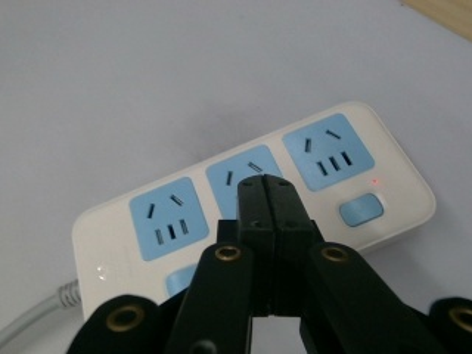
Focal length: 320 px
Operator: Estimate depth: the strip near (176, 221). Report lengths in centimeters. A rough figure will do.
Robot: 15 centimeters
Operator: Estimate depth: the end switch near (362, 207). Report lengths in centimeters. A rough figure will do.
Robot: 14 centimeters
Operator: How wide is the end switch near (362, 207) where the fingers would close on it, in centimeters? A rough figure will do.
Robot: 1 centimeter
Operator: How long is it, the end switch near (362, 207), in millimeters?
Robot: 19 millimeters
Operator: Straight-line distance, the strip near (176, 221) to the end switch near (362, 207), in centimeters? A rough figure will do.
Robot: 9 centimeters
